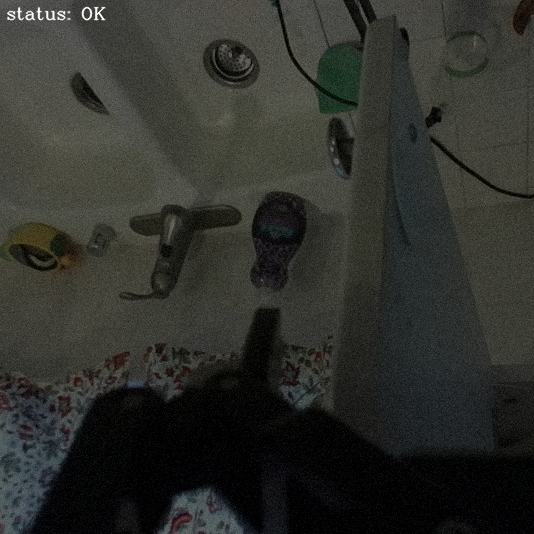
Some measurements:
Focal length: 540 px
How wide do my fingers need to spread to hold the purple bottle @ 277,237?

approximately 3.6 inches

